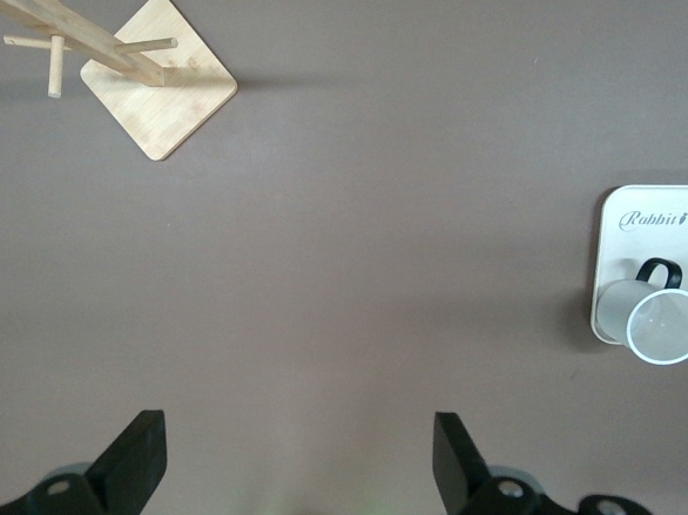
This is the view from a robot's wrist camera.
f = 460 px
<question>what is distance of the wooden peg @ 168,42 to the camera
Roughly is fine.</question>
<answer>about 45 centimeters</answer>
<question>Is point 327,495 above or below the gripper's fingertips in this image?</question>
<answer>below</answer>
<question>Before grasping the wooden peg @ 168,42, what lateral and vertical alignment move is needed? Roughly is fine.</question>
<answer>left: 15 centimeters; up: 26 centimeters</answer>
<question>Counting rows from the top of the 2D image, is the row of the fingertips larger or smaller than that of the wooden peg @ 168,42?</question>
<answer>larger</answer>
